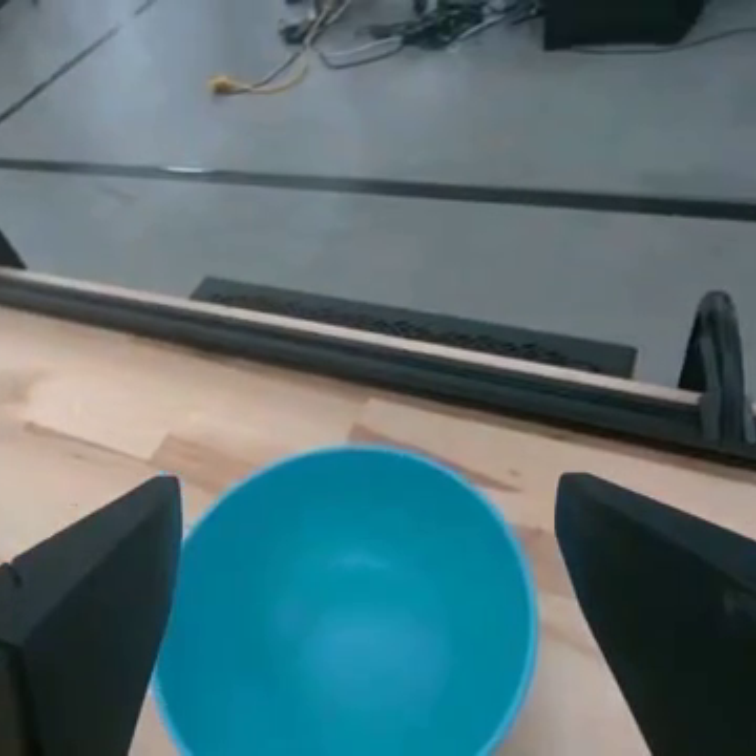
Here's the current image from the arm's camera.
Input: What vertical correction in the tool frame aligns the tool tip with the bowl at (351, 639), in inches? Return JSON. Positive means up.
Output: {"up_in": -6.5}
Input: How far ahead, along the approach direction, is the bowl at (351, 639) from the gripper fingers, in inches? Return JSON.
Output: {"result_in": 6.1}
